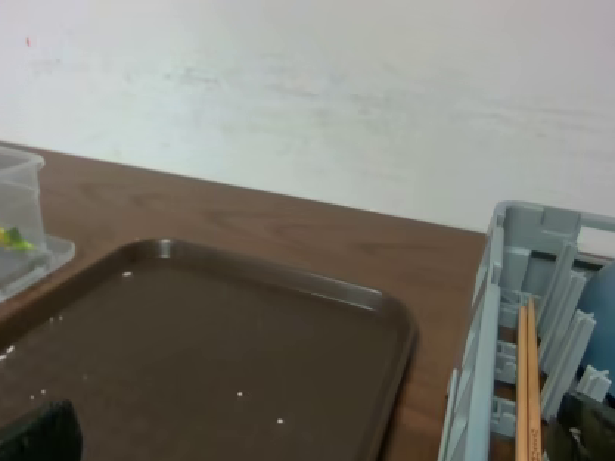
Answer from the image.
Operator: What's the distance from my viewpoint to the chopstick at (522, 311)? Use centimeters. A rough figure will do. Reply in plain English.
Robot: Roughly 41 cm from the viewpoint.
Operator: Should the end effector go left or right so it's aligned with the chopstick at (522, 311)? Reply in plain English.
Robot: Right for the chopstick at (522, 311).
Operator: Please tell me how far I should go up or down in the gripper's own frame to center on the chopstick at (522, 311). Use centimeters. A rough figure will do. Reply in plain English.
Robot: You'd move 14 cm down.
